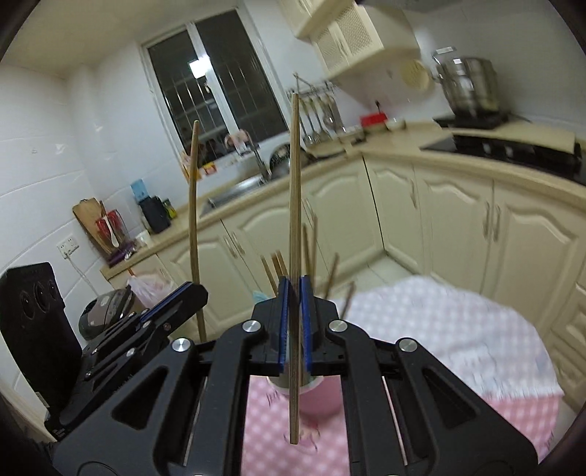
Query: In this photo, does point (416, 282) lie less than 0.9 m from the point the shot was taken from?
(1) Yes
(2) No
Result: 1
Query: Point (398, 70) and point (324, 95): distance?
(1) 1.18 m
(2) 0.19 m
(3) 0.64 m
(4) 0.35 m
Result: 3
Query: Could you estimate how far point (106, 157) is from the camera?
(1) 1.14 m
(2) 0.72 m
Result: 1
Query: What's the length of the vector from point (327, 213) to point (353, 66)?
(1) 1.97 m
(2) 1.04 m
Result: 2
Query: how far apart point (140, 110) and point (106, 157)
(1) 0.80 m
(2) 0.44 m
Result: 2
